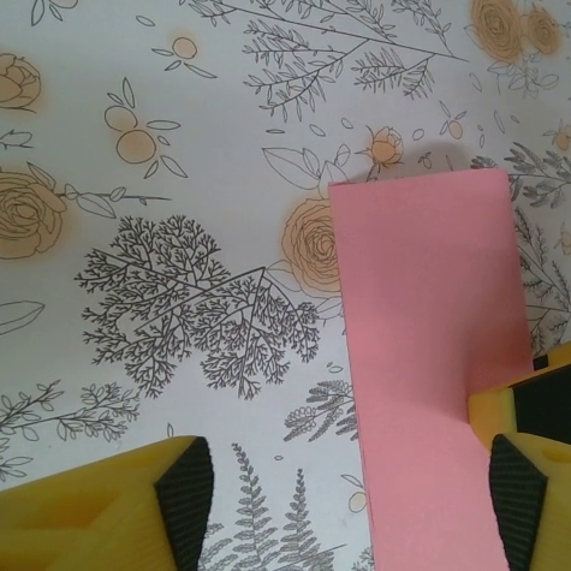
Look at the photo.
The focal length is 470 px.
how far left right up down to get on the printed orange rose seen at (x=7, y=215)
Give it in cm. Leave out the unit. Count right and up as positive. (-10.0, 3.0)
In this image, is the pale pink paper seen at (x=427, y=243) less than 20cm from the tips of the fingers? Yes.
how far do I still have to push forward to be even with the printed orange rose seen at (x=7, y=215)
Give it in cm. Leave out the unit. 6.2
